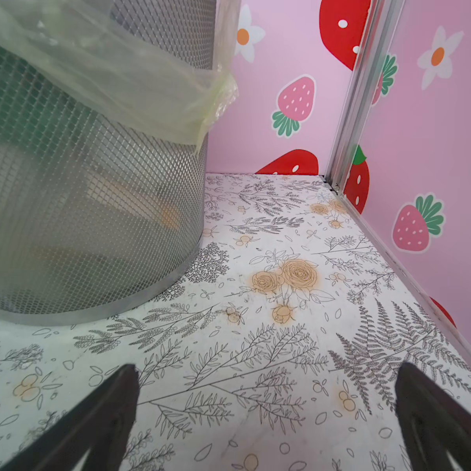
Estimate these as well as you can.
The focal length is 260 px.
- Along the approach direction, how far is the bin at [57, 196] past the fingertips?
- Roughly 8.0 centimeters.
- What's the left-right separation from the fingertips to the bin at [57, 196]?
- 12.1 centimeters to the left, more or less.
